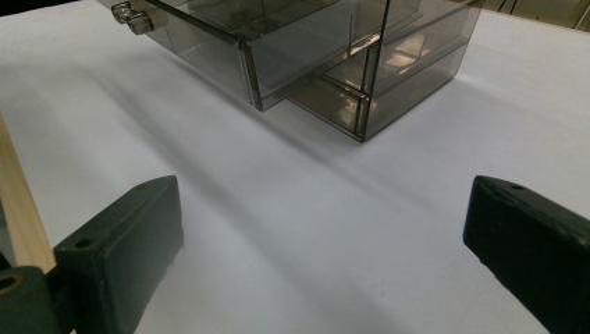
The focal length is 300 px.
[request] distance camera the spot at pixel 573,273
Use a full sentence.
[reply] The spot at pixel 573,273 lies at roughly 62 millimeters from the camera.
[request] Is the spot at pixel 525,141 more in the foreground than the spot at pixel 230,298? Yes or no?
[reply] no
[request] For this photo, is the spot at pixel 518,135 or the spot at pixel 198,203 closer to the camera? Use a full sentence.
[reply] Weighing the spot at pixel 518,135 against the spot at pixel 198,203 for camera distance, the nearer is the spot at pixel 198,203.
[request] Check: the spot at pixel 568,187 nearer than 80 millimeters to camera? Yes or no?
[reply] no
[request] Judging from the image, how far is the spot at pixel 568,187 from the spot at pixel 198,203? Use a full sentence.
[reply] The straight-line distance between the spot at pixel 568,187 and the spot at pixel 198,203 is 216 millimeters.
